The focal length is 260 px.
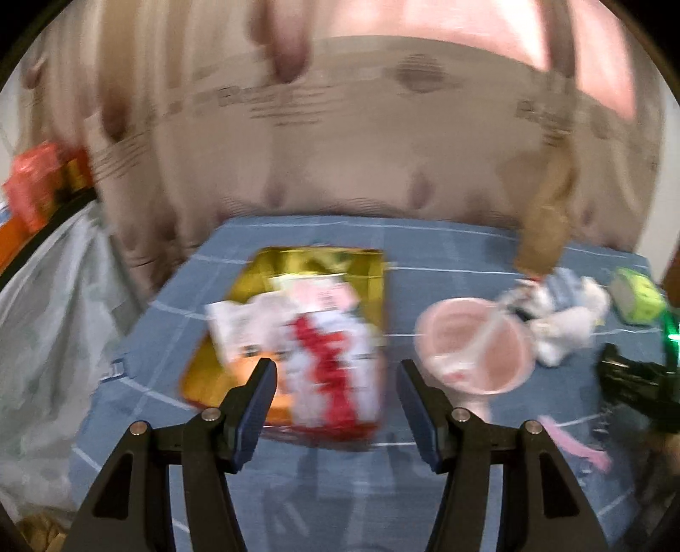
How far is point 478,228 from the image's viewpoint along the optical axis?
46.5 centimetres

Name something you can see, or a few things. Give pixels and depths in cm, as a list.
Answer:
- pink cup [476,348]: 21.0 cm
- red-and-white packet [332,369]: 18.7 cm
- gold box [323,264]: 36.3 cm

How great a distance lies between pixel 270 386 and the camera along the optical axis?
4.04 inches

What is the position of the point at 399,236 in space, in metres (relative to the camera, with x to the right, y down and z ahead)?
(0.113, -0.099, 0.447)

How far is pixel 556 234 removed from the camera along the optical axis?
287mm

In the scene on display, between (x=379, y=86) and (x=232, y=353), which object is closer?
(x=232, y=353)

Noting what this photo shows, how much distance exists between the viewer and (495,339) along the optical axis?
0.20m

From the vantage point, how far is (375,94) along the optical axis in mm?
347

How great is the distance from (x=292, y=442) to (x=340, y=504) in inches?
2.78

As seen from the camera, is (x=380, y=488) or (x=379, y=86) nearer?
(x=380, y=488)

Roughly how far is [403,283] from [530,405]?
0.762ft

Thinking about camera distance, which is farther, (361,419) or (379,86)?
(379,86)

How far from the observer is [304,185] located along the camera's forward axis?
48.9cm

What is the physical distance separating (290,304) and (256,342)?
0.07 m

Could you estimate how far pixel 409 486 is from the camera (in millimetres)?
164

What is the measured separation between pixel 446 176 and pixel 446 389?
0.42m

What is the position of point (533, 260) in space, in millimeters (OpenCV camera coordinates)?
(325, -54, 337)

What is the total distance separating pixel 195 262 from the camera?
1.352 feet
